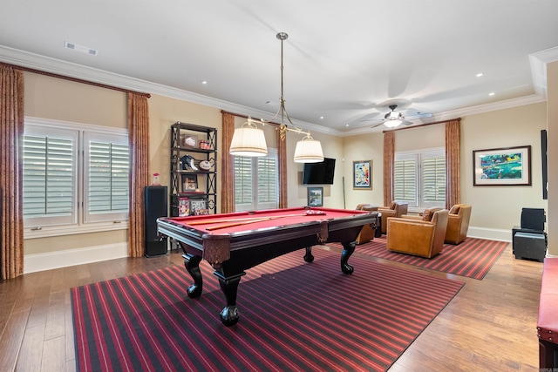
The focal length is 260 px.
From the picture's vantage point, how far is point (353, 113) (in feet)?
22.4

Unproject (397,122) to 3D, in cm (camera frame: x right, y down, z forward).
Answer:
(263, -142, 570)

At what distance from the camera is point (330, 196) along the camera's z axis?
870cm

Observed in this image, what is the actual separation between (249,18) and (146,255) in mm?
4189

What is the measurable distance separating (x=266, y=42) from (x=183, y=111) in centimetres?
272

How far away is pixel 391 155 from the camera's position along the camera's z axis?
7.69 metres

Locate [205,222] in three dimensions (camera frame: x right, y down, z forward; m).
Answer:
(-0.87, 0.43, 3.01)

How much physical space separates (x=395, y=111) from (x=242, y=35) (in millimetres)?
4559

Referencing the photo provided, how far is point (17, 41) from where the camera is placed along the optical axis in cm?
344

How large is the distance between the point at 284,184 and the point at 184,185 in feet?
9.08

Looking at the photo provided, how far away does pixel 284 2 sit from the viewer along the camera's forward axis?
267 centimetres

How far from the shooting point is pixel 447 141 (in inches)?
259

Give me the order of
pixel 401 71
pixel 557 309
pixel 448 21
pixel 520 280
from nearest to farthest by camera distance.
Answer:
pixel 557 309, pixel 448 21, pixel 520 280, pixel 401 71

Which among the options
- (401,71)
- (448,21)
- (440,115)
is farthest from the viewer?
(440,115)

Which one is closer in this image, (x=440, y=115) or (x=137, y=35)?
(x=137, y=35)

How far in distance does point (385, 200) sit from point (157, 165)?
20.7 feet

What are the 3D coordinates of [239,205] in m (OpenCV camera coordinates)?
(-0.96, 0.47, 6.22)

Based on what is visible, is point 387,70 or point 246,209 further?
point 246,209

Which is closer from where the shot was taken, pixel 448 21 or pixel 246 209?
pixel 448 21

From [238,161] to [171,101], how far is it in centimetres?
192

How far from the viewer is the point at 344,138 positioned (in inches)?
359

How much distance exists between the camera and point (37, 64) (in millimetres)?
3859

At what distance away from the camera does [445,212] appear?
4.63 meters
